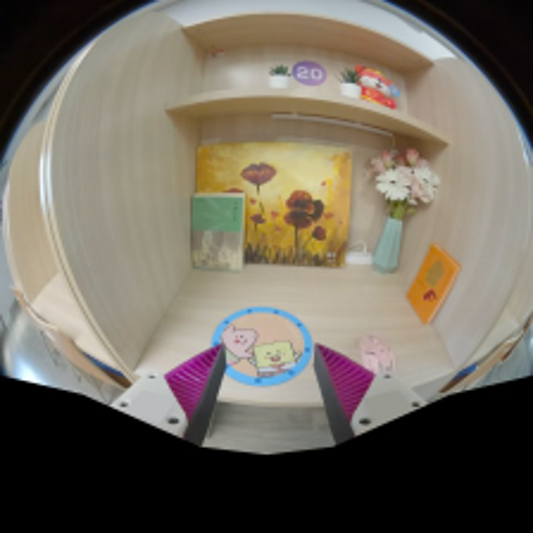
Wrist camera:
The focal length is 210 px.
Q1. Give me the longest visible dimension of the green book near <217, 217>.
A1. It comes to about 24.0 centimetres.

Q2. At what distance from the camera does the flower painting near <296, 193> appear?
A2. Depth: 60.4 centimetres.

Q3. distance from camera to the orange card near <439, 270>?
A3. Looks like 40.0 centimetres.

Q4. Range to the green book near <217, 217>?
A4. Roughly 60.9 centimetres from the viewpoint.

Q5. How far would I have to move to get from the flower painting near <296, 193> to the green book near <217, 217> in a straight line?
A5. roughly 24.9 centimetres

